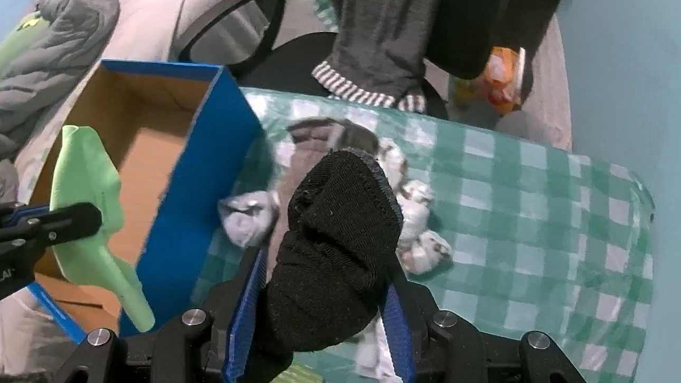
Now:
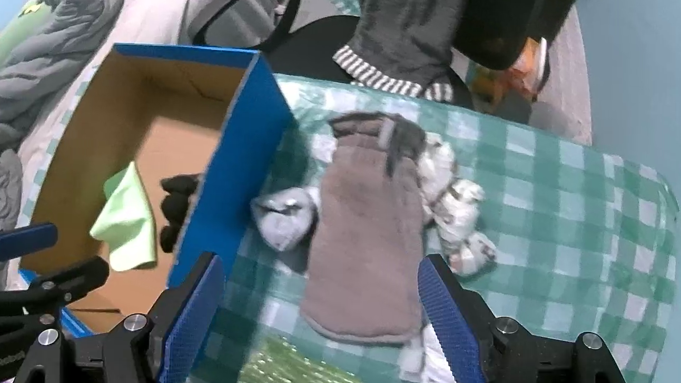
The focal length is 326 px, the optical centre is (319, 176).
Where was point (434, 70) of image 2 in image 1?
[408, 82]
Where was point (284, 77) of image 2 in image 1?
[255, 90]
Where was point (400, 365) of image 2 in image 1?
[356, 360]
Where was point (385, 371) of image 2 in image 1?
[343, 366]
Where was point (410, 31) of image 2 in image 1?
[384, 45]
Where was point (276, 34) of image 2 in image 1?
[259, 51]
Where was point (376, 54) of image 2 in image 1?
[353, 69]
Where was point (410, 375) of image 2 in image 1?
[365, 370]
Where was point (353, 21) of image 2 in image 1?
[332, 38]
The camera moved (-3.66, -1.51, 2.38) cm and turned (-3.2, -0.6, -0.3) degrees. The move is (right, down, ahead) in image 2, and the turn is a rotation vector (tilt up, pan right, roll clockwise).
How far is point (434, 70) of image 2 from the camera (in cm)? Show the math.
In image 1: (408, 82)
Lens distortion: too large to triangulate
Depth by eye ≈ 55.9 cm
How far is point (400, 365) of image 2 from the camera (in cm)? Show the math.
In image 1: (356, 360)
Lens distortion: too large to triangulate
Depth by eye ≈ 26.1 cm
